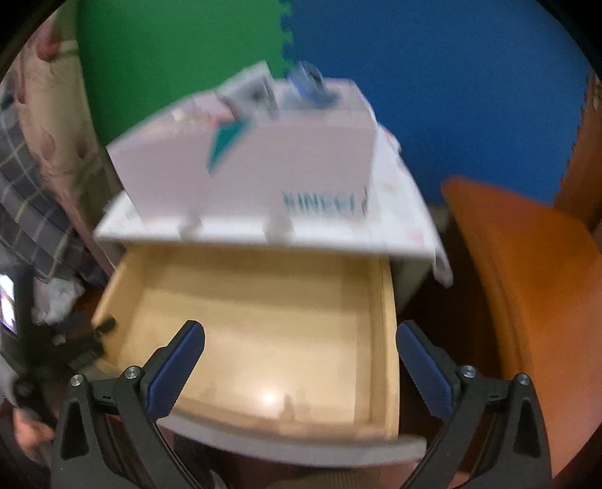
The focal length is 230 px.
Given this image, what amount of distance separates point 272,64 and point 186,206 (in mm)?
400

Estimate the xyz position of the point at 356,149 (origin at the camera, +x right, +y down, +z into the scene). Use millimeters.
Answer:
(47, -84, 170)

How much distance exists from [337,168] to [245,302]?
0.752 feet

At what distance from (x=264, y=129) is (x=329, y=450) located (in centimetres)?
28.7

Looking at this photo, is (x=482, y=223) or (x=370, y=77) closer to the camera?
(x=482, y=223)

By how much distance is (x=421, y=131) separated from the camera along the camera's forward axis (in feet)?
1.477

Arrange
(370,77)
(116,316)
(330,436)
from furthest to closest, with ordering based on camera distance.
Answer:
(370,77) > (116,316) > (330,436)

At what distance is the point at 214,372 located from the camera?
10.28 inches

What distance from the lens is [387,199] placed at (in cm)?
25.2

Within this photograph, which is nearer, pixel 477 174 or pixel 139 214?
pixel 139 214

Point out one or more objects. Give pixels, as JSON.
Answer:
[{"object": "orange chair", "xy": [527, 293]}]

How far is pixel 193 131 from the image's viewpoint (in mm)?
161

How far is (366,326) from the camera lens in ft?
0.978

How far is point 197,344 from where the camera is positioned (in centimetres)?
9.5

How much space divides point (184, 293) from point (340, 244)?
0.865ft

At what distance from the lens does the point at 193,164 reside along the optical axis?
0.189 meters

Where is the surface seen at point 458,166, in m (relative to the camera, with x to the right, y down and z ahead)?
(0.431, -0.239, 0.486)

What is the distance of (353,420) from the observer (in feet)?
0.718
